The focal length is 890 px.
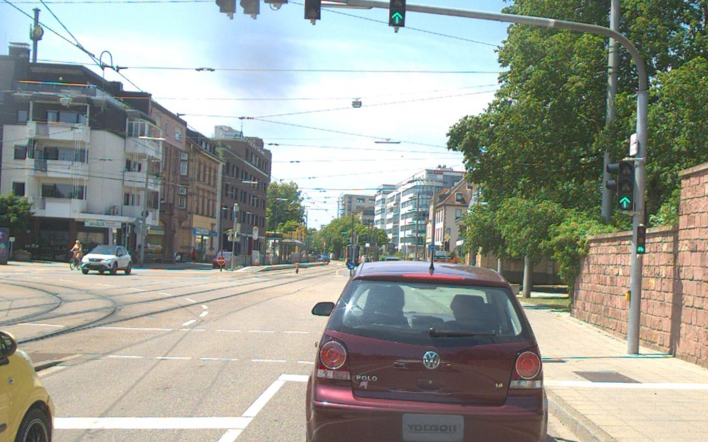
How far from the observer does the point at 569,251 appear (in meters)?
22.5

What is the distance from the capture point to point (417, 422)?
539 centimetres

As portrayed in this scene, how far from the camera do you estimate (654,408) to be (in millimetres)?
8693

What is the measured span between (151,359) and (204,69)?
414 inches

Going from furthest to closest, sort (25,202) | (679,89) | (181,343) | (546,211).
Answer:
(25,202) → (546,211) → (679,89) → (181,343)

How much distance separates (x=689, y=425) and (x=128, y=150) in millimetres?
73473

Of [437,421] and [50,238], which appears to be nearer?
[437,421]

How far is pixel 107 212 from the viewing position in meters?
73.5

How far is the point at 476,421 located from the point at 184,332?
477 inches

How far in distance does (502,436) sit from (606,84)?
72.7 ft

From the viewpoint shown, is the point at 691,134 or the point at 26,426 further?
the point at 691,134

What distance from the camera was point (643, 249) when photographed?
14383 millimetres

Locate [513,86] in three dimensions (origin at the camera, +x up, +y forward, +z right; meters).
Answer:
(3.88, 26.78, 4.84)

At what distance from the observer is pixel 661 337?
15.3m

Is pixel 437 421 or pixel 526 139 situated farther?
pixel 526 139

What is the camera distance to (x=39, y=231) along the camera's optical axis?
72.4 metres

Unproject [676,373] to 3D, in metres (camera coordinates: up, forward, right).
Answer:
(-1.97, 11.76, 4.38)

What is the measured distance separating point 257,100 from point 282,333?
2754 centimetres

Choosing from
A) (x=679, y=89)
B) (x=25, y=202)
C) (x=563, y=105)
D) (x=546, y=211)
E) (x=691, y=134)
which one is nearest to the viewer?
(x=679, y=89)

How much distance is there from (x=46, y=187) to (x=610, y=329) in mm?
63779

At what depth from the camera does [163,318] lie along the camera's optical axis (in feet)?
67.3

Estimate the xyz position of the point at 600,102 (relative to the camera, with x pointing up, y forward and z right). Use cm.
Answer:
(342, 2662, 748)

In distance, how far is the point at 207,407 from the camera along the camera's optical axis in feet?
28.5
